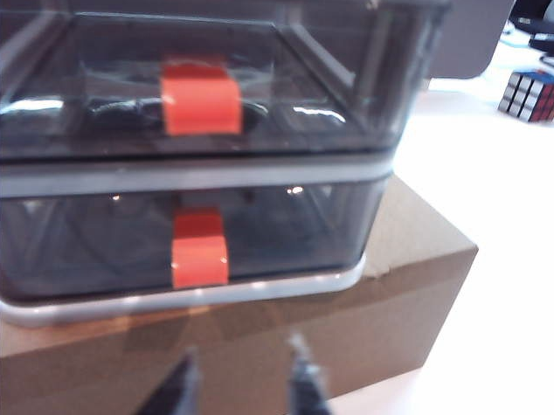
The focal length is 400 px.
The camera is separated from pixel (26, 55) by 0.09 metres.
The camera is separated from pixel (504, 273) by 0.31 metres.
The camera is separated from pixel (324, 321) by 0.17 metres.
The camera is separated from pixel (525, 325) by 0.26 metres.
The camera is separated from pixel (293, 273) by 0.15 metres.
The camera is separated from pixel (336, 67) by 0.11 metres.
